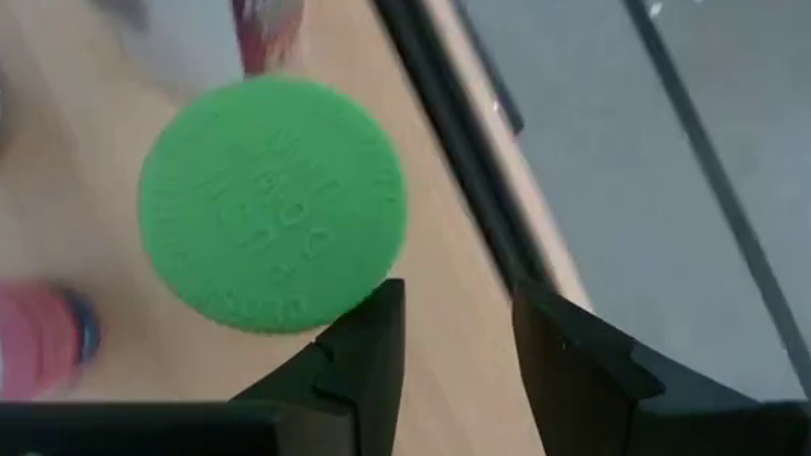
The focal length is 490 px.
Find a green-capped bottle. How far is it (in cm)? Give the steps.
Pixel: (273, 205)
Opposite edges: (139, 205), (407, 205)
Span in the image = 407 - 139 = 268 px
Physical span ≈ 4.3 cm
Depth = focal length · physical span / span in the image = 490 · 4.3 / 268 = 7.9 cm
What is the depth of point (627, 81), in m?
1.26
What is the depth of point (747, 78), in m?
1.38
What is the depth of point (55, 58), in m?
0.16
